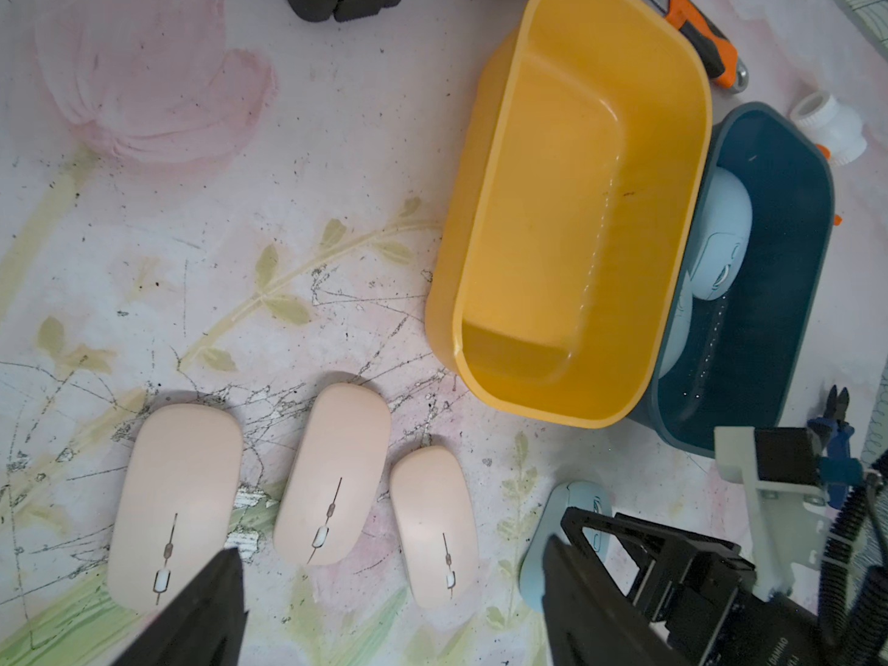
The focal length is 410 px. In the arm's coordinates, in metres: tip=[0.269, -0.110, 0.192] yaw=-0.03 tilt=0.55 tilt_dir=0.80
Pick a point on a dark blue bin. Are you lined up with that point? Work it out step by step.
Dark blue bin: at (727, 383)
Where the gripper would land: (290, 405)
Gap right in the image ≈ 0.390 m
Gap up in the image ≈ -0.008 m (measured in the arm's xy plane; from this camera angle, the point appears above the landing spot)
Image right, in the arm's axes = (cos(yaw), sin(yaw)) = (cos(-0.03), sin(-0.03)) = (1.000, -0.030)
Image up, in the arm's axes = (-sin(yaw), cos(yaw)) = (0.030, 1.000)
Move = gap right * image right + gap up * image up = 0.390 * (1.000, -0.030) + (-0.008) * (0.030, 1.000) = (0.390, -0.020) m
Target = tip + move = (0.269, -0.110) + (0.390, -0.020) = (0.659, -0.130) m
Distance to move = sqrt(0.390^2 + (-0.020)^2) = 0.391 m
Lined up (within 0.02 m)? 0.391 >= 0.02, so no
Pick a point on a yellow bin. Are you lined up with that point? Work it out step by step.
Yellow bin: at (568, 221)
Where the gripper would land: (290, 405)
Gap right in the image ≈ 0.213 m
Gap up in the image ≈ 0.120 m
Image right, in the arm's axes = (cos(yaw), sin(yaw)) = (cos(-0.03), sin(-0.03)) = (1.000, -0.030)
Image up, in the arm's axes = (-sin(yaw), cos(yaw)) = (0.030, 1.000)
Move = gap right * image right + gap up * image up = 0.213 * (1.000, -0.030) + 0.120 * (0.030, 1.000) = (0.217, 0.114) m
Target = tip + move = (0.269, -0.110) + (0.217, 0.114) = (0.486, 0.004) m
Distance to move = sqrt(0.217^2 + 0.114^2) = 0.245 m
Lined up (within 0.02 m)? 0.245 >= 0.02, so no
